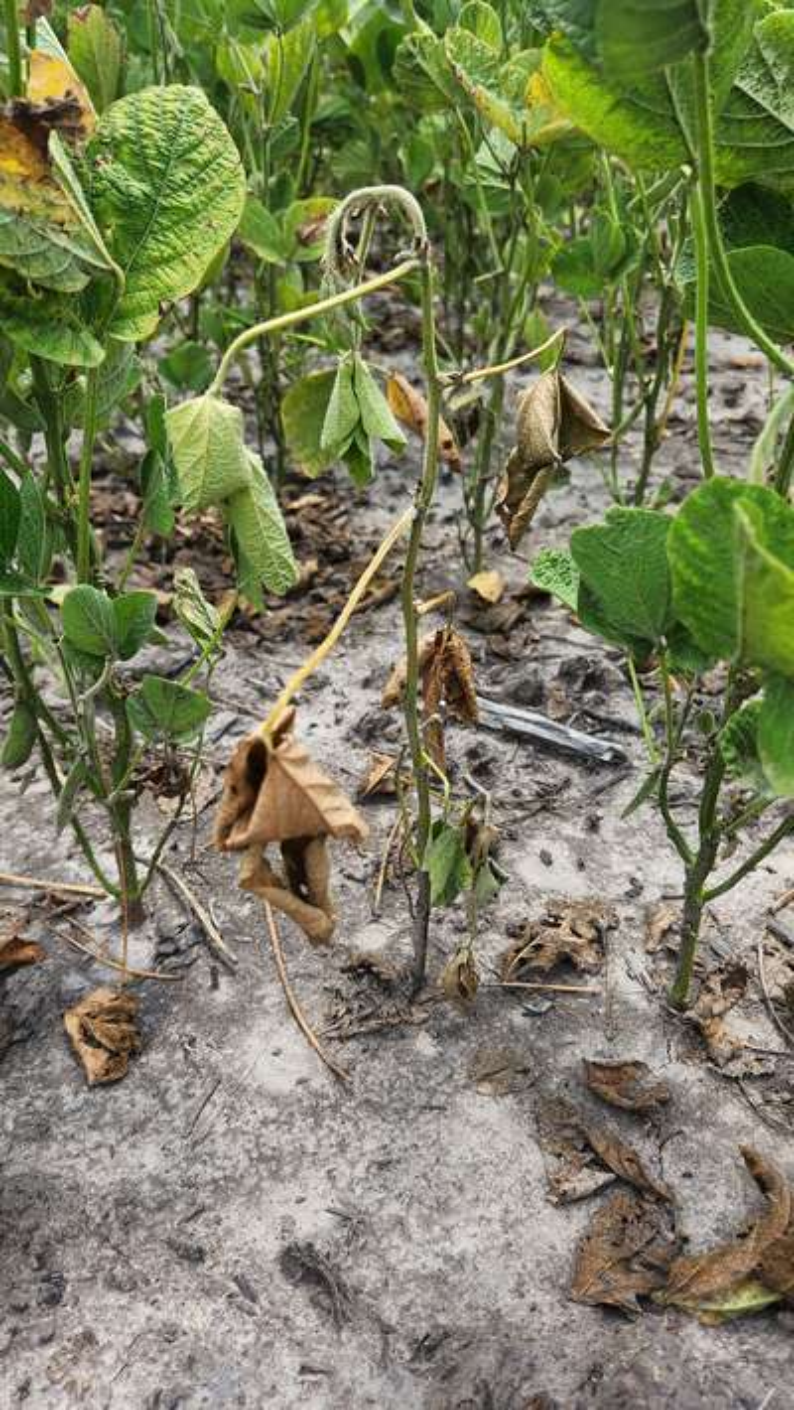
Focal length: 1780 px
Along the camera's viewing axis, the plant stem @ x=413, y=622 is 0.610 meters out.
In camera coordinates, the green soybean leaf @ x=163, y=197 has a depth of 0.571 meters.
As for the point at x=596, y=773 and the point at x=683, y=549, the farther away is the point at x=596, y=773.
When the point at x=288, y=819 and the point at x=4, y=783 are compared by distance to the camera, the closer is the point at x=288, y=819.
